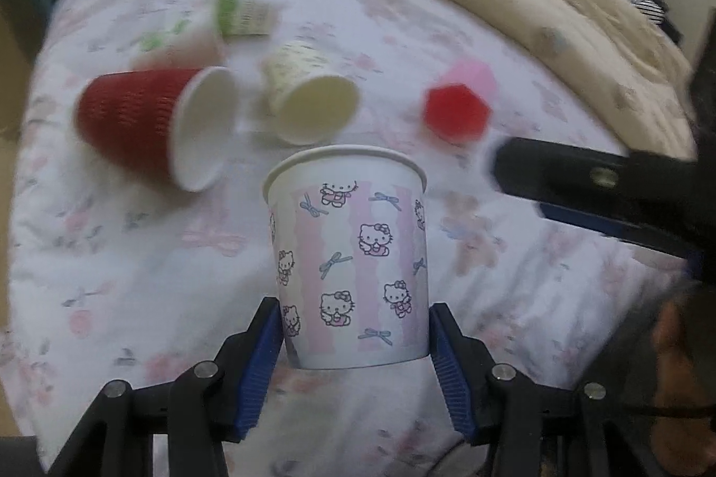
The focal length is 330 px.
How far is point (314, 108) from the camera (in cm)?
23.3
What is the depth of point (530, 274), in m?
0.253
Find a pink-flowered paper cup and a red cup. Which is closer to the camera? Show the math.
Pink-flowered paper cup: pixel (347, 217), depth ≈ 10.3 cm
Red cup: pixel (166, 124), depth ≈ 15.8 cm
Compare the depths: 10.3 < 15.8
Closer: pink-flowered paper cup
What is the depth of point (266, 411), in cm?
17.1
